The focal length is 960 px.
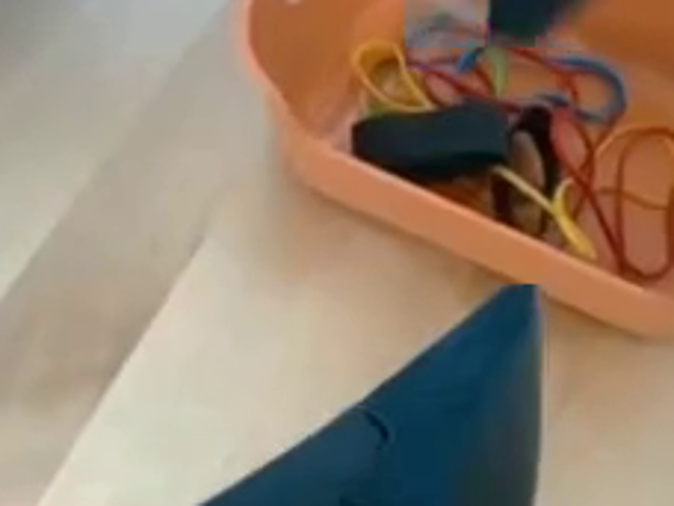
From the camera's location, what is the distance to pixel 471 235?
0.33 meters

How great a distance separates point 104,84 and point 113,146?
0.094 feet

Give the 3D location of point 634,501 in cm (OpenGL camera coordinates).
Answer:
(10.3, -8.7, -32.6)

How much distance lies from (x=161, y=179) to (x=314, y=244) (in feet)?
0.20

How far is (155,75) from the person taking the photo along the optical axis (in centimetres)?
39.6

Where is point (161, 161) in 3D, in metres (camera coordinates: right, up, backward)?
(-0.063, 0.035, -0.379)

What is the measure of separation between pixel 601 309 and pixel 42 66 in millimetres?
233

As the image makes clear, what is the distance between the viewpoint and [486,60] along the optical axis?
1.306ft

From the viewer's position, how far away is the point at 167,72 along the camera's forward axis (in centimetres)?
39.7

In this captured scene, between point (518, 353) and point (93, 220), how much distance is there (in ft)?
0.98

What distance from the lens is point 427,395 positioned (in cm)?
7.8

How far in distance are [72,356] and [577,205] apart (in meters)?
0.19

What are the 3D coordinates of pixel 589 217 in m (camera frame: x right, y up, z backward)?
(0.100, 0.013, -0.370)

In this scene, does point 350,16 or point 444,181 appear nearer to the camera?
point 444,181

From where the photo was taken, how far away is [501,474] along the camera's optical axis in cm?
8.2

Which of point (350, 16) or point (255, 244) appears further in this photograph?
point (350, 16)

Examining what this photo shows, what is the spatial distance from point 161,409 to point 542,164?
15.7 centimetres

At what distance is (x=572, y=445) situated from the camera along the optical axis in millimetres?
335

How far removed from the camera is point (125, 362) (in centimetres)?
34.7

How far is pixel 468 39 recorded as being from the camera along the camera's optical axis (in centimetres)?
40.3
